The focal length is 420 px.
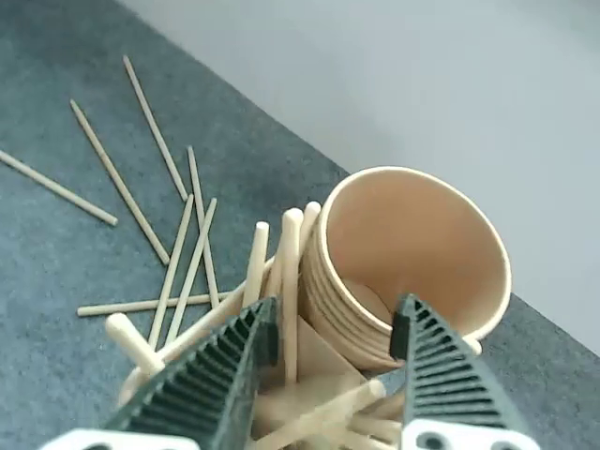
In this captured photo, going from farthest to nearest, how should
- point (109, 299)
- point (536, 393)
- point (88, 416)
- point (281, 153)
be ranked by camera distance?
point (281, 153)
point (536, 393)
point (109, 299)
point (88, 416)

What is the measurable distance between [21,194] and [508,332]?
416 mm

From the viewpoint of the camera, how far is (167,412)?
3.24 inches

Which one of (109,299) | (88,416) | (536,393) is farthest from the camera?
(536,393)

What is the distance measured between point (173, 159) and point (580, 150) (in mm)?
325

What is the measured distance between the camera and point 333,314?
6.01 inches

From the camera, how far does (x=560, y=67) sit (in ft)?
0.91

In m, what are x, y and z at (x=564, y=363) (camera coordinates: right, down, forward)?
(0.224, 0.122, 0.374)

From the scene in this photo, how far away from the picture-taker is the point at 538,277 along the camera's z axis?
0.38 meters

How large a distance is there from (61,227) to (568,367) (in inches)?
17.09

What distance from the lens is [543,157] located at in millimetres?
316

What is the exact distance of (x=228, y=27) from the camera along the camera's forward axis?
1.375 feet

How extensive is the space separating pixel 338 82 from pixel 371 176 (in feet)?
0.76

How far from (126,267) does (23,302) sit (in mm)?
65

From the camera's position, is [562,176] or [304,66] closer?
[562,176]

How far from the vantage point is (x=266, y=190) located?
1.287 feet

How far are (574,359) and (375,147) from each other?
262 millimetres

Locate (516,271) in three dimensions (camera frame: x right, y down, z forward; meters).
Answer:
(0.188, 0.042, 0.389)

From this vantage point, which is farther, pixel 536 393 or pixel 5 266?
pixel 536 393

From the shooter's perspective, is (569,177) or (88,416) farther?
(569,177)

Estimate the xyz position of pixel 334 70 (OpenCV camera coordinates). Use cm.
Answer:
(2.1, -13.8, 37.7)

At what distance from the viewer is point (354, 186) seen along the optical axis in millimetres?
176

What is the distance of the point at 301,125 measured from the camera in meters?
0.44
